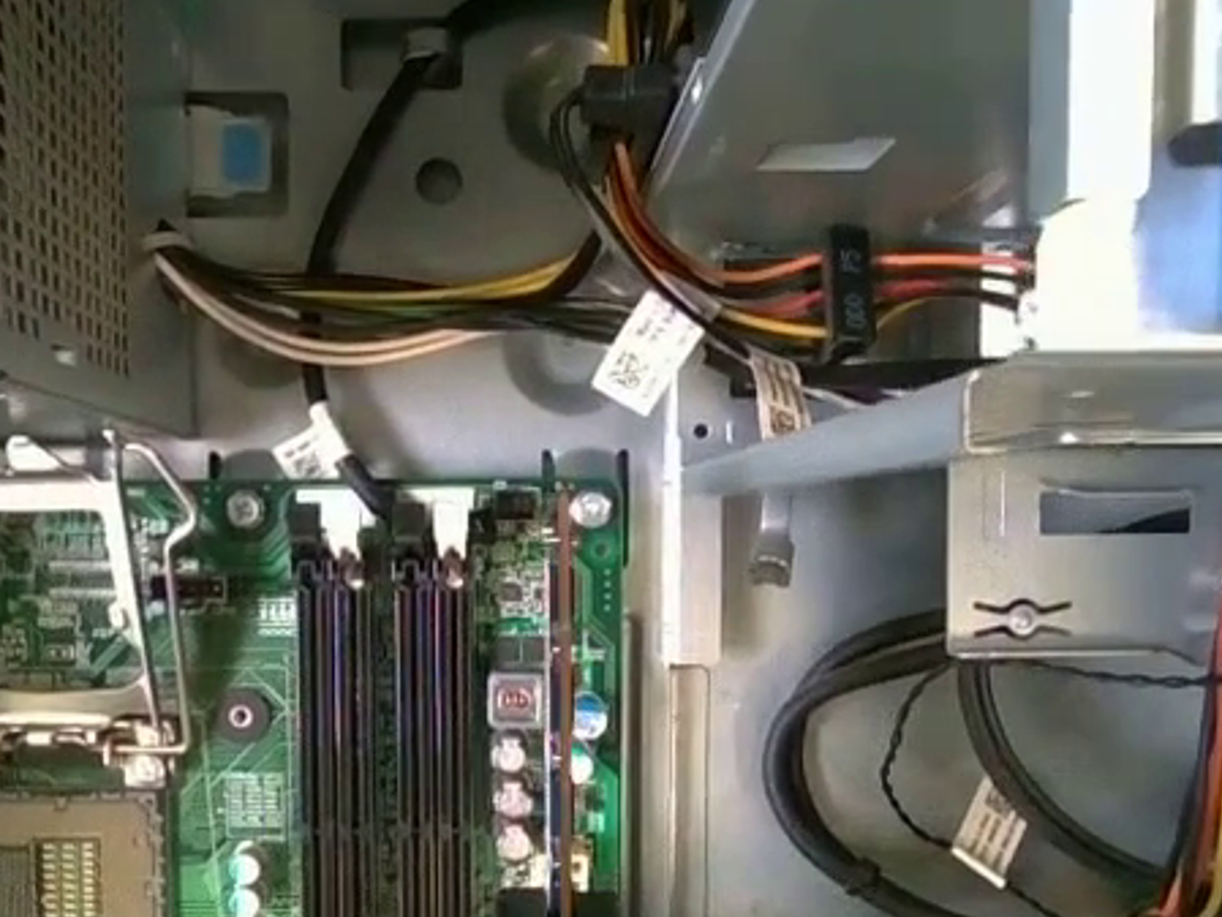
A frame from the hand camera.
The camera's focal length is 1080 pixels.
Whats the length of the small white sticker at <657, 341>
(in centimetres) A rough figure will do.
2cm
